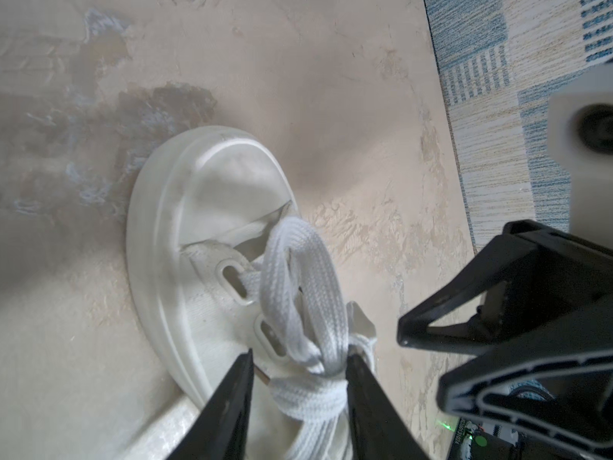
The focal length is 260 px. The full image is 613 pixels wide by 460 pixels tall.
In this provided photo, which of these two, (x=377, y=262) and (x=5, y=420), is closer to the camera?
(x=5, y=420)

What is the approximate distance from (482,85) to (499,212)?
0.242 m

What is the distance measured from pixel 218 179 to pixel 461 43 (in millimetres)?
577

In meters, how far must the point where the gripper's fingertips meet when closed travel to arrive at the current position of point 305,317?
0.028

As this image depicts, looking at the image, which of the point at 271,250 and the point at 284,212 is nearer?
the point at 271,250

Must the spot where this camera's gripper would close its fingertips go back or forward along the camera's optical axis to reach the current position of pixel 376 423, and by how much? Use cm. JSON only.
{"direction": "back", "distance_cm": 3.1}

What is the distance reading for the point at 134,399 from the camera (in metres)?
0.137

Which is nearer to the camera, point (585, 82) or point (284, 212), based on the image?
point (585, 82)

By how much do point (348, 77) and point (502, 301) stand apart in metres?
0.246

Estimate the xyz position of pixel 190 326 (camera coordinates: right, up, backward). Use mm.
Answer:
(-54, -42, -120)

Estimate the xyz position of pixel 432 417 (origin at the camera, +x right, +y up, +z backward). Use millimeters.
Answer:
(178, -249, -378)

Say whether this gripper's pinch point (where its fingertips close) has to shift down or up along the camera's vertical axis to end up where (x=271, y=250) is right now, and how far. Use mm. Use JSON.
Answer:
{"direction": "up", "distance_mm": 41}

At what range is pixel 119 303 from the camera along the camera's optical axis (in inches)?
5.27

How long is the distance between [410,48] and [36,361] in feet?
1.676

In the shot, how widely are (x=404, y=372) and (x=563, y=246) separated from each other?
25.8cm

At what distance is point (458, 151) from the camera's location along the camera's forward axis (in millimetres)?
556

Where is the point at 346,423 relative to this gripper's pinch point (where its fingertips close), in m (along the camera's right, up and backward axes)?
(0.021, -0.033, -0.023)

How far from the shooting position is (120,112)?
0.448ft

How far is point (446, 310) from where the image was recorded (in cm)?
12.9

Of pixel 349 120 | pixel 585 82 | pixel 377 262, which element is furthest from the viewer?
pixel 377 262

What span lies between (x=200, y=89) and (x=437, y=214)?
0.395 metres

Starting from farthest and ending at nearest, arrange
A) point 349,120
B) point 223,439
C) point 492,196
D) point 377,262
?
point 492,196 > point 377,262 > point 349,120 > point 223,439

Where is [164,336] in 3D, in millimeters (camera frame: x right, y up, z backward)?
(-69, -48, -124)

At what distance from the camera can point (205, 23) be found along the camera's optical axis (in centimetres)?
17.2

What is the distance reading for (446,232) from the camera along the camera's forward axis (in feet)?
1.499

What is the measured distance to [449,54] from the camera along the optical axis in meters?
0.499

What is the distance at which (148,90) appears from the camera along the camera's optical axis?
0.146m
